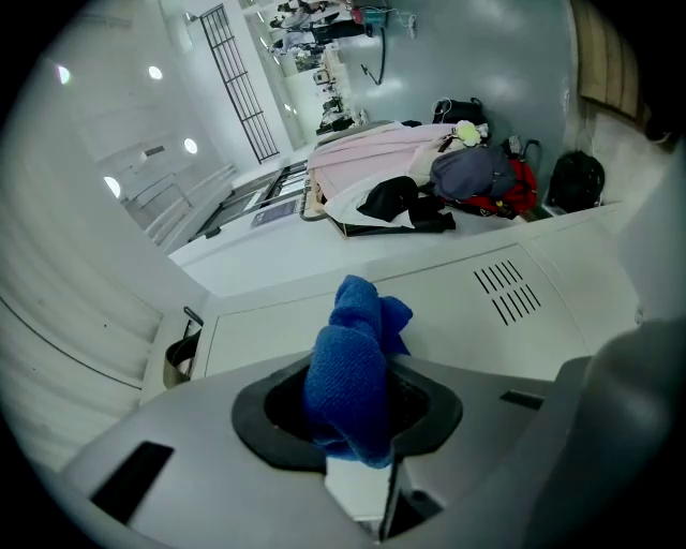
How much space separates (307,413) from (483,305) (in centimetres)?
15.6

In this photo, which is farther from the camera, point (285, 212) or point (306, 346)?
point (285, 212)

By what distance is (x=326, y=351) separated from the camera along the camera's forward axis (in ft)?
0.252

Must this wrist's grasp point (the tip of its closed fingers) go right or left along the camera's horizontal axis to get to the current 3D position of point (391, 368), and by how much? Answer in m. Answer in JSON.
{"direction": "right", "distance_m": 0.019}

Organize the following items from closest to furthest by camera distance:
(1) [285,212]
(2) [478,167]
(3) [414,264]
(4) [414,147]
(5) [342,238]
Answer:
(3) [414,264]
(2) [478,167]
(4) [414,147]
(5) [342,238]
(1) [285,212]

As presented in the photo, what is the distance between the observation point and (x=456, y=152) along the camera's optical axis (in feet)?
1.685

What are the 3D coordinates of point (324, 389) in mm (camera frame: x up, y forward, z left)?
(-54, 65, 9)

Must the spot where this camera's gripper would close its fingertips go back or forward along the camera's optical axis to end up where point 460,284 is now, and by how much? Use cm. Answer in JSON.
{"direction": "forward", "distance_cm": 2.4}

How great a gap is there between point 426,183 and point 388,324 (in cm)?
78.2

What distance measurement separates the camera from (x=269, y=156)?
4.043 metres

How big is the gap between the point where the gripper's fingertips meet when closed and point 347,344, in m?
0.038

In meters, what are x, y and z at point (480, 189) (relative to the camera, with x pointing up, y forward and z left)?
(0.332, 0.495, -0.550)

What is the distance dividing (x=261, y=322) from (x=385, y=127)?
104.5 cm

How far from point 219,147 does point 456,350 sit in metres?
6.278

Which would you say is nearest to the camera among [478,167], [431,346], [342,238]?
[431,346]

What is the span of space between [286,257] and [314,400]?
3.209 ft

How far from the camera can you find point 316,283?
17.9cm

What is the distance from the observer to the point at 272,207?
145.6 cm

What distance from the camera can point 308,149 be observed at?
4006mm

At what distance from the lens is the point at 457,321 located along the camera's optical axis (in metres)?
0.115

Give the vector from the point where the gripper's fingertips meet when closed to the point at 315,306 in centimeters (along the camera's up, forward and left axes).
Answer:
(1.9, 5.1, 3.6)

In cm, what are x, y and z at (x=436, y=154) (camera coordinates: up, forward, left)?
(53.1, 58.3, -42.3)

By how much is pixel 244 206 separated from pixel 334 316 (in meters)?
3.290

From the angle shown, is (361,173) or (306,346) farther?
(361,173)

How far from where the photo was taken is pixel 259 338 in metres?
0.151

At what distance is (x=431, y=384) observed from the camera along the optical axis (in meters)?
0.061
